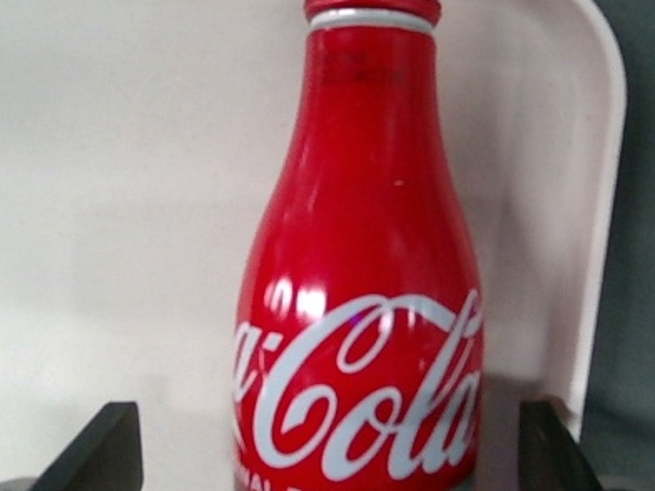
distance between point (x=162, y=114) and point (x=97, y=227) (m): 0.038
depth to point (x=97, y=227) (m): 0.190
point (x=625, y=433) ↔ point (x=102, y=271) distance (m): 0.147
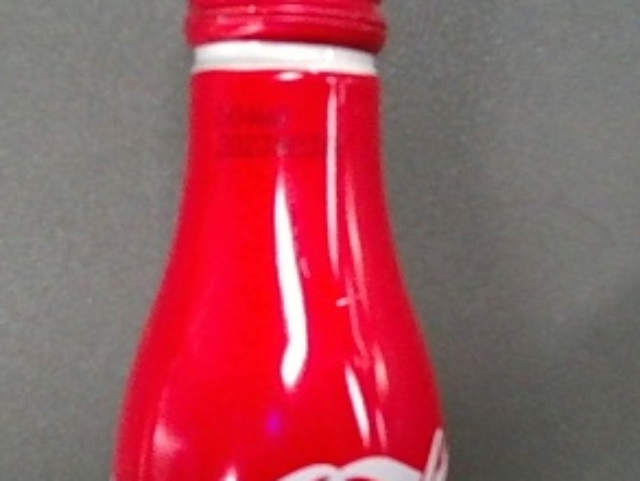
distance between point (x=254, y=217) and point (x=370, y=366) (m): 0.024
depth to point (x=370, y=366) (m): 0.108
point (x=171, y=114) ↔ point (x=527, y=442) distance (m): 0.086
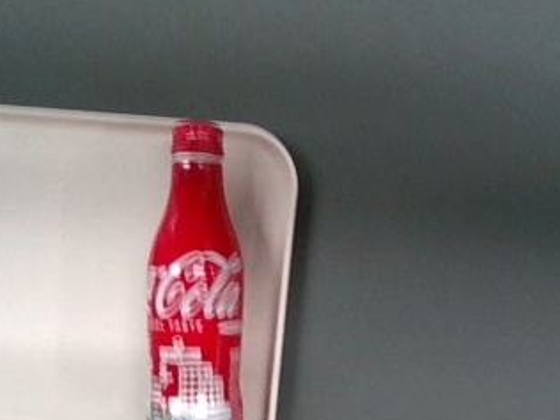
distance between point (x=179, y=96) and point (x=114, y=119) (m): 0.041
depth to point (x=179, y=96) (m): 0.426
point (x=15, y=50) ↔ point (x=94, y=6) distance (m): 0.057
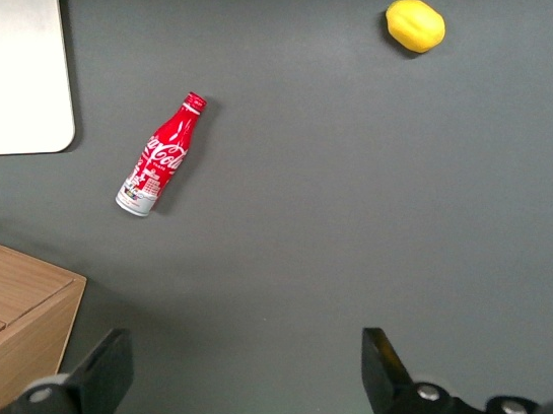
distance between point (x=96, y=334) and point (x=118, y=87) (m): 0.384
depth to point (x=476, y=305) (m): 0.617
point (x=476, y=305) ↔ point (x=540, y=346) distance (m): 0.128
